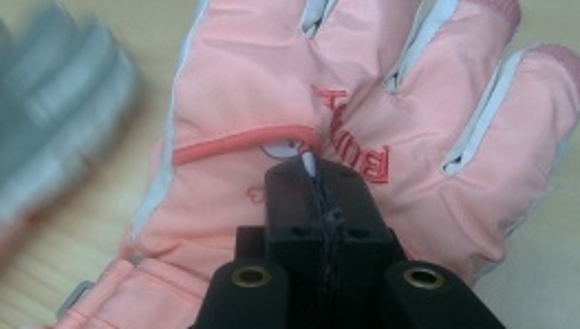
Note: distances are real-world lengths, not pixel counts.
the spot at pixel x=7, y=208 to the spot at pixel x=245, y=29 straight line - 12.8 cm.
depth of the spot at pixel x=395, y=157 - 13.3 cm.
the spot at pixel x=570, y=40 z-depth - 24.7 cm.
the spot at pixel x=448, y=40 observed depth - 14.6 cm.
